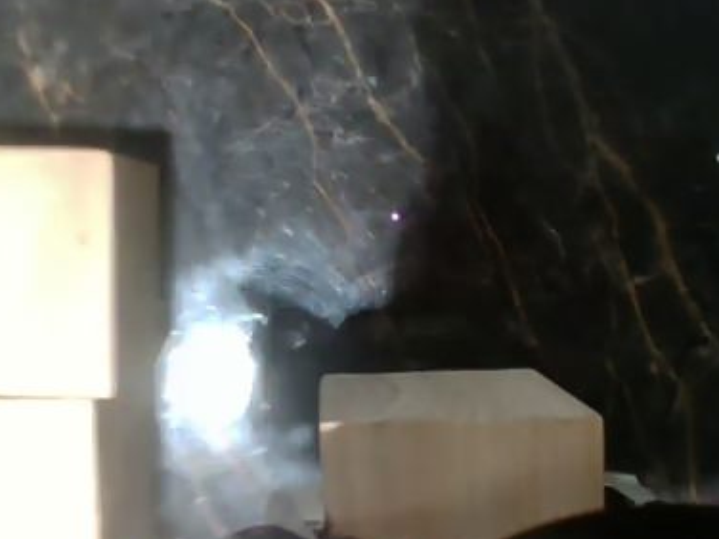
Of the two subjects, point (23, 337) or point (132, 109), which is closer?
point (23, 337)

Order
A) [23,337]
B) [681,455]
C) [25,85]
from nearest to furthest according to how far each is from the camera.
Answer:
[23,337], [25,85], [681,455]

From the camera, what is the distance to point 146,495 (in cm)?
30.5

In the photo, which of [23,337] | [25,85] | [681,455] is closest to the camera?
[23,337]

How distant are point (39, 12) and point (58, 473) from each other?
167 millimetres

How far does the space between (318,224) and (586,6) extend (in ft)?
0.404

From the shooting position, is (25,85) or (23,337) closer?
(23,337)

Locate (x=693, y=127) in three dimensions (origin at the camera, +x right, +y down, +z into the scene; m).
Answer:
(0.120, -0.051, 0.327)

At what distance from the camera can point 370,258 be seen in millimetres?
322

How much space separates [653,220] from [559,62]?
67mm

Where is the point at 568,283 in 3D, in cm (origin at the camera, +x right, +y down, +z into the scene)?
(7.7, 0.5, 32.7)

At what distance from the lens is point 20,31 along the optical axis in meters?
0.310

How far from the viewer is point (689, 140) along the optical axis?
32.7cm

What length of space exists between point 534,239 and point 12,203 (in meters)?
0.183

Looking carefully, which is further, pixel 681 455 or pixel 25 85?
pixel 681 455

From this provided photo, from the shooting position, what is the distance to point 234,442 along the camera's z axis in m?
0.322

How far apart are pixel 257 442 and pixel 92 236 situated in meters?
0.113

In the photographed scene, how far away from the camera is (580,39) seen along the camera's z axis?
0.323 m

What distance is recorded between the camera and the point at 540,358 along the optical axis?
328 millimetres

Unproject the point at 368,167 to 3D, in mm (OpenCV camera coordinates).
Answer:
(3, -38, 321)

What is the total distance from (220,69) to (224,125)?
0.020 metres

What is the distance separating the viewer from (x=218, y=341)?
12.61 inches

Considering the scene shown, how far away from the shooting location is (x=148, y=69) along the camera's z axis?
31.4cm
